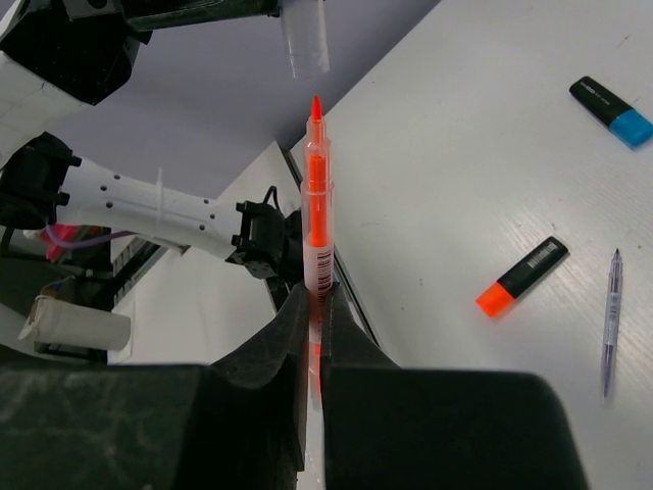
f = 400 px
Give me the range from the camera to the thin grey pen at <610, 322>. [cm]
36.3cm.
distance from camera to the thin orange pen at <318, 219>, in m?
0.120m.
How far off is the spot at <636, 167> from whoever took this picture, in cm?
39.6cm.
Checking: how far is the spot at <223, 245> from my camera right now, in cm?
49.2cm.
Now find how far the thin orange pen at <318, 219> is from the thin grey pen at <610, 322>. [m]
0.362m.
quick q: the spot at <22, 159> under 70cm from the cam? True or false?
True.
